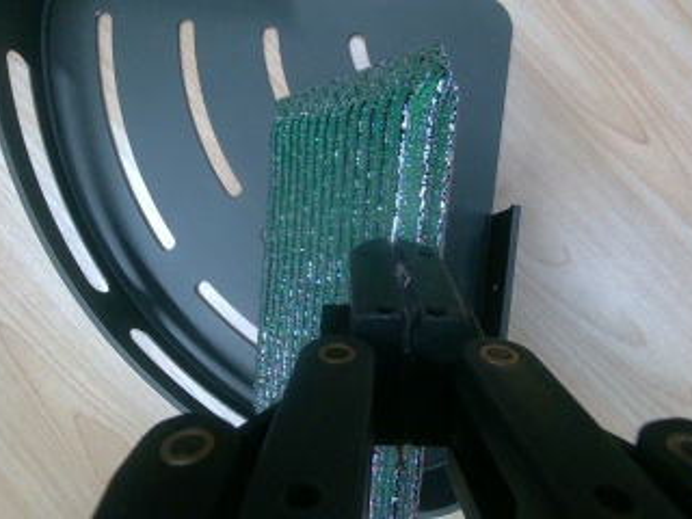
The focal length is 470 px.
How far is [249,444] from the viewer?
6.3 cm

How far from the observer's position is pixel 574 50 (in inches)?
8.38

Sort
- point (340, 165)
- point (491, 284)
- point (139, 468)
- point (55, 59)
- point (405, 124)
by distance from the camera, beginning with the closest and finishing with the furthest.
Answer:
point (139, 468), point (405, 124), point (340, 165), point (491, 284), point (55, 59)

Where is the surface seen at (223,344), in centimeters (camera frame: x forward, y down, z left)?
(22.0, 4.0, 5.7)

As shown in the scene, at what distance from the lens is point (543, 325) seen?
214 millimetres

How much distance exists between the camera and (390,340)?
0.263 ft

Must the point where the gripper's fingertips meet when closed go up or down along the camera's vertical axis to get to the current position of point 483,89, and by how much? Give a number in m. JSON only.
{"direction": "up", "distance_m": 0.084}

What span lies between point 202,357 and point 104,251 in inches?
2.68

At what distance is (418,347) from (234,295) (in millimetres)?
154

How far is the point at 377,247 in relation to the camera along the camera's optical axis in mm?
116

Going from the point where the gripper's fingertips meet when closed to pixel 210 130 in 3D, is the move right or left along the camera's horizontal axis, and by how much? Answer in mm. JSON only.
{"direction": "left", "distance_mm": 71}

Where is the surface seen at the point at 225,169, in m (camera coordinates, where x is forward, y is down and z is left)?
(0.219, -0.042, 0.056)

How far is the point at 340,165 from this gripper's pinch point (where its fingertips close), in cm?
4.5

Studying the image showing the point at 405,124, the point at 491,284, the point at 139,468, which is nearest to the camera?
the point at 139,468

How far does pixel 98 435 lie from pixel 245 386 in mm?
77

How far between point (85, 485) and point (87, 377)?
0.172 feet

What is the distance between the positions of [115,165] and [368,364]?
19.7cm

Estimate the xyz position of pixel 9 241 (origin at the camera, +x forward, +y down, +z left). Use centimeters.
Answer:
(22.5, -0.9, 16.3)

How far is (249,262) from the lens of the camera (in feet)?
0.72

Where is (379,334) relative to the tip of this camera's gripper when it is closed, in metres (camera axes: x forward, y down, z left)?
(-0.032, 0.006, 0.002)

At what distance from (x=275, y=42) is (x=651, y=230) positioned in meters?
0.19

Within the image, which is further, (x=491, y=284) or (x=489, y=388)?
(x=491, y=284)

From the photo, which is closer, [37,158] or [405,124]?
[405,124]

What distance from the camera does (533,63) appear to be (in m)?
0.21

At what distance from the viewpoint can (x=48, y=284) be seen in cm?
22.4

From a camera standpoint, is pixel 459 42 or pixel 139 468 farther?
pixel 459 42

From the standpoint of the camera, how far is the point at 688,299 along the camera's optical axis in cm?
21.1
